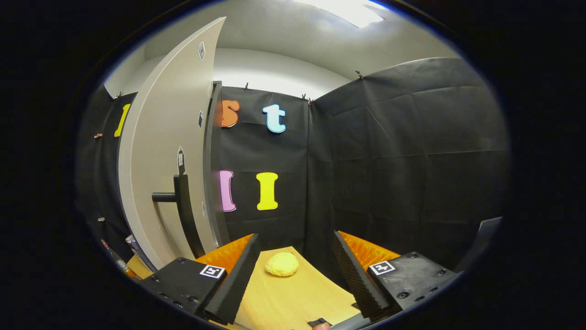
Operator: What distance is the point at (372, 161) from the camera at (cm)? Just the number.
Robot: 49.3
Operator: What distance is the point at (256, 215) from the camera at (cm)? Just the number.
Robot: 66.9
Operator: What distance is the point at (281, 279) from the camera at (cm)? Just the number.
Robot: 34.4
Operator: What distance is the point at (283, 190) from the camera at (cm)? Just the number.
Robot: 74.3
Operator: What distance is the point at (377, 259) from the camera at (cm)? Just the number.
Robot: 7.4
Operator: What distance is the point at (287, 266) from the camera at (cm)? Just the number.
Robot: 36.3
